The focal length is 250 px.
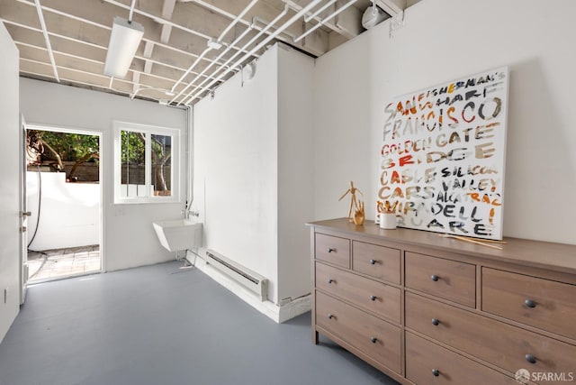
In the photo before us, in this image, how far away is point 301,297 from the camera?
2.79 meters

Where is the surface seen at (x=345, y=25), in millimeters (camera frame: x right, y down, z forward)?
(516, -1504, 2295)

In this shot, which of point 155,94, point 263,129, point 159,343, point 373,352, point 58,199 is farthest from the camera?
point 58,199

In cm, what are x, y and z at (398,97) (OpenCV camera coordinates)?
(89, -76, 205)

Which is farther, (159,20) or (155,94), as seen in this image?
(155,94)

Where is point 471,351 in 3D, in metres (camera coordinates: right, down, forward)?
(0.94, 0.81, 1.30)

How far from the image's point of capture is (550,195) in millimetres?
1443

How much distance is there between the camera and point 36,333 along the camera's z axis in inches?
93.4

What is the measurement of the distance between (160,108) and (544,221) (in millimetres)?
5110

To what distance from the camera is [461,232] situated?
1.63 m

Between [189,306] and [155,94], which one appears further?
[155,94]

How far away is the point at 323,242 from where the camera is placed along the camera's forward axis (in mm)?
2078

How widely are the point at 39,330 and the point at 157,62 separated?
301 centimetres

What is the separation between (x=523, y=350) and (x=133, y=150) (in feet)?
17.0

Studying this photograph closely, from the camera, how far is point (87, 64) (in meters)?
3.21

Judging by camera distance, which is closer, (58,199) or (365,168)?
(365,168)

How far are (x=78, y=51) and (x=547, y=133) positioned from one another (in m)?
4.30

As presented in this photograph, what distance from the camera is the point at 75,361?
1992 mm

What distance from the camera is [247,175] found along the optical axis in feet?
10.1

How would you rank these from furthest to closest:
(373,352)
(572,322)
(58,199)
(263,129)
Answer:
(58,199) > (263,129) > (373,352) > (572,322)

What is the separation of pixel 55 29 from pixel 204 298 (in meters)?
3.20

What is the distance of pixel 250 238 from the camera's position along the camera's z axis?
3.05m

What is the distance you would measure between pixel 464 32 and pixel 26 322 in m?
4.60
